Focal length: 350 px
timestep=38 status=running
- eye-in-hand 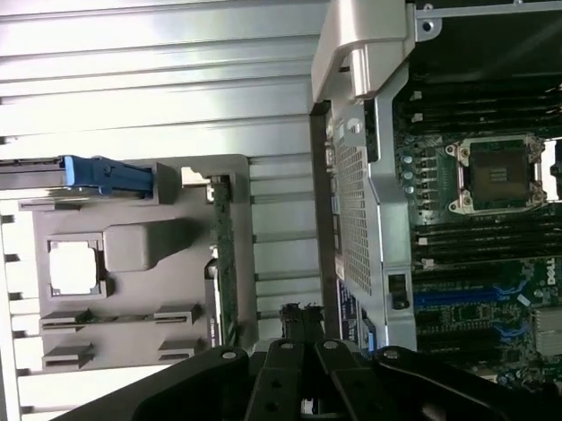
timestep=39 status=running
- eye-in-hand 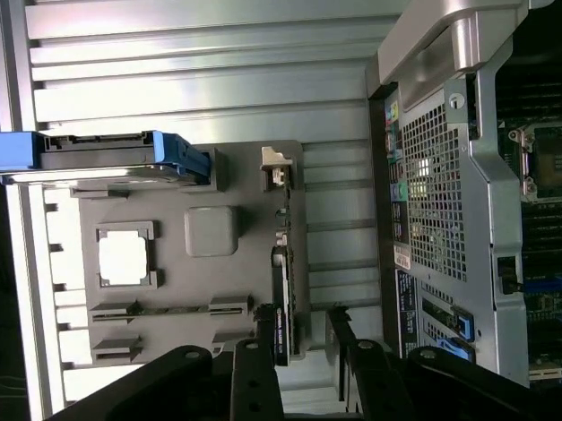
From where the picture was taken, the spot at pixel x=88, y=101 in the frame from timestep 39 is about 35.0 cm away.
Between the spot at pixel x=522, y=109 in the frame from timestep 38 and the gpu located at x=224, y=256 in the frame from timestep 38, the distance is 31.8 cm.
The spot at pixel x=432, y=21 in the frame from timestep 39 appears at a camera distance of 19.7 cm.
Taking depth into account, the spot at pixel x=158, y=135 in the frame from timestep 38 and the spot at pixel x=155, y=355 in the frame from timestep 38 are 22.2 cm apart.
